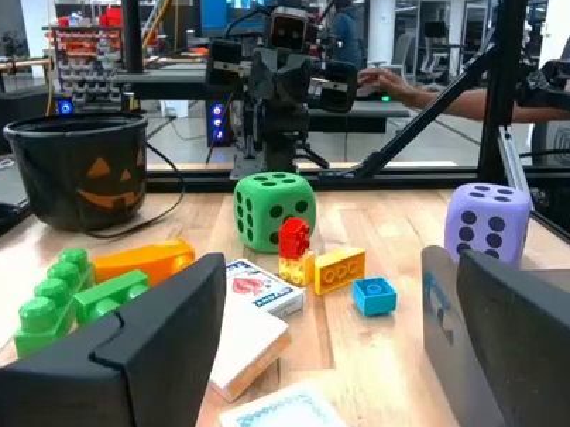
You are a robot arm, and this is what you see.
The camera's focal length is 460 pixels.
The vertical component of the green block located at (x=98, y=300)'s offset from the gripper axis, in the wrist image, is 173mm down.
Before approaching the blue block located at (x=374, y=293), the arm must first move 54mm right and 180mm down.
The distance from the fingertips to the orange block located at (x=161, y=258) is 403mm.
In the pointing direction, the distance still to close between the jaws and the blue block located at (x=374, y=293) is 270mm.
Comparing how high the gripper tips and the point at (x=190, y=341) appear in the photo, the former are higher.
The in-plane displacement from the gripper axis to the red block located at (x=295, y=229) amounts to 21mm left and 146mm down.
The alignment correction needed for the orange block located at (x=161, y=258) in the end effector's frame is 161mm left and 174mm down.
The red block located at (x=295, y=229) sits 369mm from the gripper's fingertips.
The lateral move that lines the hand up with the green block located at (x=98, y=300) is 193mm left.
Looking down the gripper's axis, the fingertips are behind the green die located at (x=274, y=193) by 393mm.
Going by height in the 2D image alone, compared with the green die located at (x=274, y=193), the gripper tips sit lower.
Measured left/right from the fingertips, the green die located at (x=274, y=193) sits 46mm left.
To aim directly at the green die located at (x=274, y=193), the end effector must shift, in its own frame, down.
